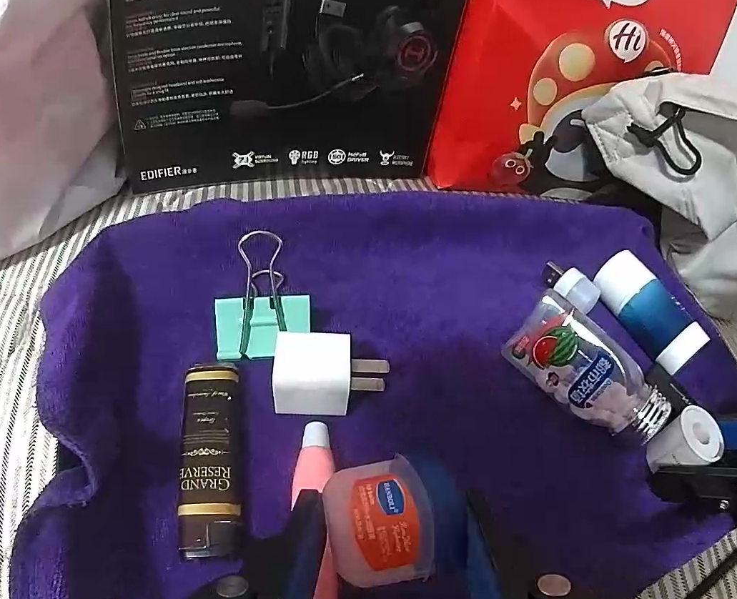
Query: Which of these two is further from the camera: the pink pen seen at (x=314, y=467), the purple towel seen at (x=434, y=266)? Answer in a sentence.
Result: The purple towel is the farther one.
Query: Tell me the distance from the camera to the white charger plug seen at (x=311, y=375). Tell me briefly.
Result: Maybe 15.3 cm.
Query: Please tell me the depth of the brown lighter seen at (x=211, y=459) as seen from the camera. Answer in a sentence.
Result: It's about 14.2 cm away.
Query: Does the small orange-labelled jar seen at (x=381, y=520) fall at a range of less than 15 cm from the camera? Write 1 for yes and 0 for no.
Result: 1
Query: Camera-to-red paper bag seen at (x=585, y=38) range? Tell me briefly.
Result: Approximately 22.8 cm.
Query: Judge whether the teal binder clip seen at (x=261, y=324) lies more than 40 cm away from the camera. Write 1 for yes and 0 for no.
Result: 0
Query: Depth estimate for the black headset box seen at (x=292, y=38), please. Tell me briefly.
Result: 22.7 cm or so.
